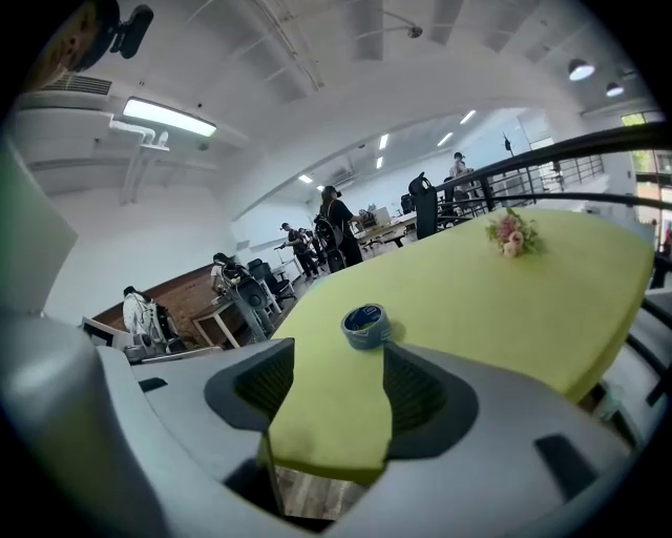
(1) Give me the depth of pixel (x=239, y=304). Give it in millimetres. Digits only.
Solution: 1921
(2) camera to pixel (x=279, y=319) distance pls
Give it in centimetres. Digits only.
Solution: 250
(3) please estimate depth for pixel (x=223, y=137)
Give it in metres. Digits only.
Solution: 1.82
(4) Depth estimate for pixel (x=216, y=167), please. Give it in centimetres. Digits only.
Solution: 247
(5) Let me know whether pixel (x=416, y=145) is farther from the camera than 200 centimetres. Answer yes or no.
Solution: Yes
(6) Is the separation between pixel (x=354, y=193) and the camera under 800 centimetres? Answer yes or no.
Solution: Yes
